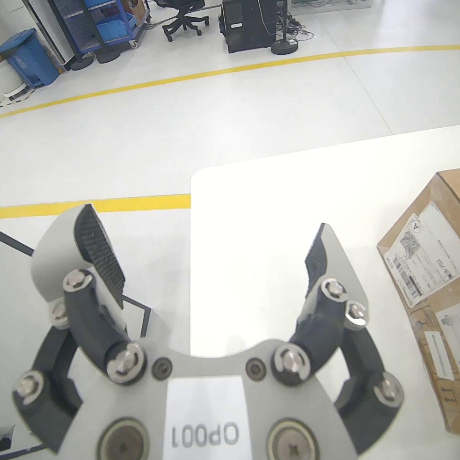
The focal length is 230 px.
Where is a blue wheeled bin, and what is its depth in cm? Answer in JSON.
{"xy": [28, 59], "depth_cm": 232.4}
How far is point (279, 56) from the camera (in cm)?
200.8
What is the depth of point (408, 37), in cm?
184.5
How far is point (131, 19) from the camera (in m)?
2.649
